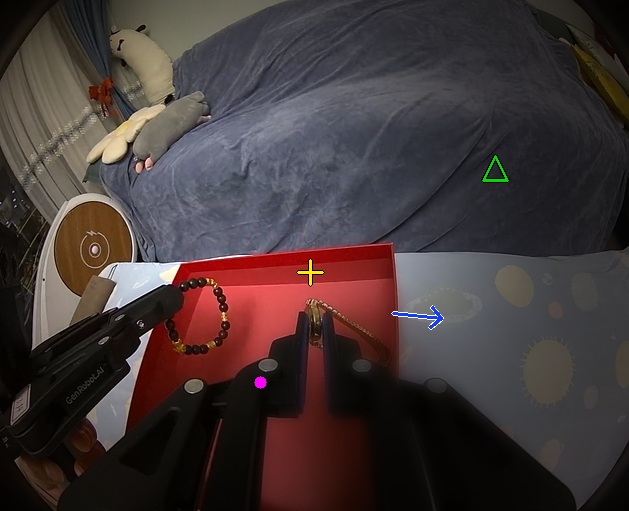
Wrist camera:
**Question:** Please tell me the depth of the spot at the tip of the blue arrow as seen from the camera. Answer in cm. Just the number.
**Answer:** 18.4

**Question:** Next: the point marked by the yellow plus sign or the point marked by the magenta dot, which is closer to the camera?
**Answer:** point marked by the magenta dot

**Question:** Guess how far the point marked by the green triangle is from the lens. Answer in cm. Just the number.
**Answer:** 46.0

